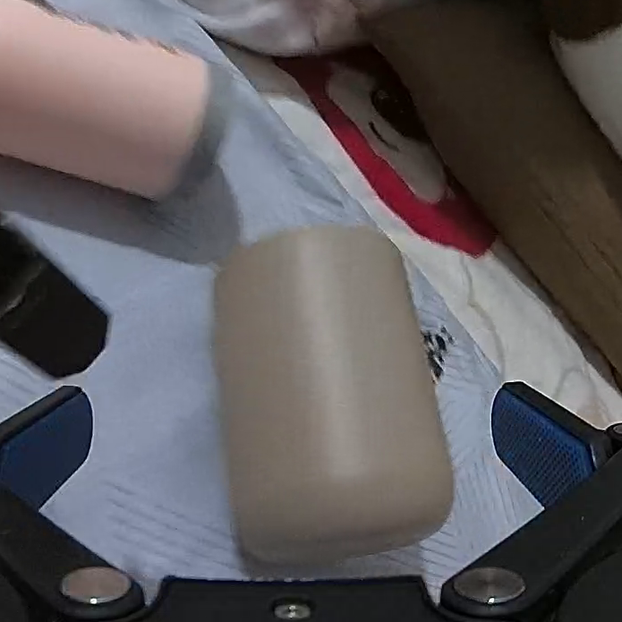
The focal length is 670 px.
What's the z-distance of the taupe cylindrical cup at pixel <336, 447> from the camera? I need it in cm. 19.3 centimetres
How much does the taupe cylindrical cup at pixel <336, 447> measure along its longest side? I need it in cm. 10.9 centimetres
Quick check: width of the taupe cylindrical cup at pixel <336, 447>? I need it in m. 0.072 metres
